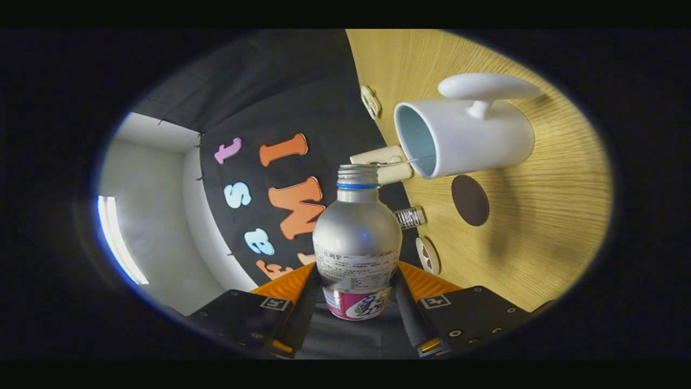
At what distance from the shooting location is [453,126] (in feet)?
0.287

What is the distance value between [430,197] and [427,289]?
0.359m

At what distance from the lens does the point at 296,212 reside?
2.963 ft

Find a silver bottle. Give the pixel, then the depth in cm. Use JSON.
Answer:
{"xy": [357, 232], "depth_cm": 10.0}

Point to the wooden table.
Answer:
(546, 226)

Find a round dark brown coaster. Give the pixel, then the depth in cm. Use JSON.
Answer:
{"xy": [470, 200], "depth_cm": 21.6}

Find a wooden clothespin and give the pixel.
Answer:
(380,162)

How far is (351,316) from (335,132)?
87.8cm

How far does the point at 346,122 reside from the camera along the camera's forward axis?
2.675 feet

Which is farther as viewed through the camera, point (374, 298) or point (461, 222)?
point (461, 222)

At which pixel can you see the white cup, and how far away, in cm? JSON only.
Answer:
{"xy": [469, 138], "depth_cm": 8.7}

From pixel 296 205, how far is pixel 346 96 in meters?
0.722

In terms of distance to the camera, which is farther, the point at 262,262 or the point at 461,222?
the point at 262,262

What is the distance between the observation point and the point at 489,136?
0.083m

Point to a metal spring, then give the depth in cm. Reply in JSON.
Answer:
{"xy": [411, 218], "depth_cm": 53.6}

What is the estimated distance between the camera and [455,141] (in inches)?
3.57

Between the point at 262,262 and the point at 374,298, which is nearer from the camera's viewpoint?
the point at 374,298

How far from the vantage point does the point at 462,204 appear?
24.5cm

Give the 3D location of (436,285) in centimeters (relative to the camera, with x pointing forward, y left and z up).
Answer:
(9.3, -5.6, -6.3)

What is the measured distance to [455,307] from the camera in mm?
61

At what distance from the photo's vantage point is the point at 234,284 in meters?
1.224

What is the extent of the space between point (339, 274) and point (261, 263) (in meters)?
1.128

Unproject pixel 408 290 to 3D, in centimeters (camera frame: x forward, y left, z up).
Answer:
(9.2, -3.6, -6.3)
